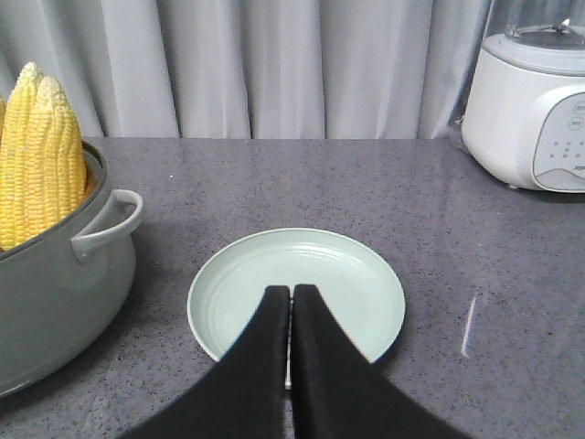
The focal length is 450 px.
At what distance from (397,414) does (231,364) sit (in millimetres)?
29

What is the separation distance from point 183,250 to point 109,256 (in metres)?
0.140

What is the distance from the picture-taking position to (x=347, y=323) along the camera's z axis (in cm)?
40.9

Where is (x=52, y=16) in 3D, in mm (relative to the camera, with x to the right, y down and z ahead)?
(-350, -275, 671)

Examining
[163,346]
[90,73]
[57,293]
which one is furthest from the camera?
[90,73]

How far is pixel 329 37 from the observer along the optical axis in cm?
69.1

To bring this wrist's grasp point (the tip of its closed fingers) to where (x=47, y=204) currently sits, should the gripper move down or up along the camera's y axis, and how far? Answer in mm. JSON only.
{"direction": "up", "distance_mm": 31}

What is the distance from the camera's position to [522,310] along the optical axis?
433 mm

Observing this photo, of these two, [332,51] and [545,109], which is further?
[332,51]

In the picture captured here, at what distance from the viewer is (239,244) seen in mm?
480

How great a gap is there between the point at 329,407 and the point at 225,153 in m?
0.683

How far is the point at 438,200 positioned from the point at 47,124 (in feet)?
1.497

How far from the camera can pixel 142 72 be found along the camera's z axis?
718mm

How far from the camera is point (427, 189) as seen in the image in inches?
24.53

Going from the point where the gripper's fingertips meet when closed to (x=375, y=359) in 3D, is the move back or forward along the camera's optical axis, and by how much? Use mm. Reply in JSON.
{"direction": "forward", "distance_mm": 232}

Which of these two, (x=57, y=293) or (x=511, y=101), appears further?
(x=511, y=101)

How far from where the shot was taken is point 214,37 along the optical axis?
2.278 feet

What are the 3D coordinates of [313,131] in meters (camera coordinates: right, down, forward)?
(0.037, -0.125, 0.767)

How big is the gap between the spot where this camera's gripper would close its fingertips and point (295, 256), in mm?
364

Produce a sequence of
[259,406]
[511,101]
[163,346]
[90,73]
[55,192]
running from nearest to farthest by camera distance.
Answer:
1. [259,406]
2. [55,192]
3. [163,346]
4. [511,101]
5. [90,73]

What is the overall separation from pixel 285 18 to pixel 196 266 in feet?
1.316

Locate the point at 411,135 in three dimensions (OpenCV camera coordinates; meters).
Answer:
(0.201, -0.116, 0.766)

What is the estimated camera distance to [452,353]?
392mm

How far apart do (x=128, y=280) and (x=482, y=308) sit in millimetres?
331

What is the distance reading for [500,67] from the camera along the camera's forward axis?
1.873ft

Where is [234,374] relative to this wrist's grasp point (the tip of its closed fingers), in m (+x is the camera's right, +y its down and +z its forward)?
(-0.010, -0.002, -0.045)

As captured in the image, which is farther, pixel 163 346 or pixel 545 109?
pixel 545 109
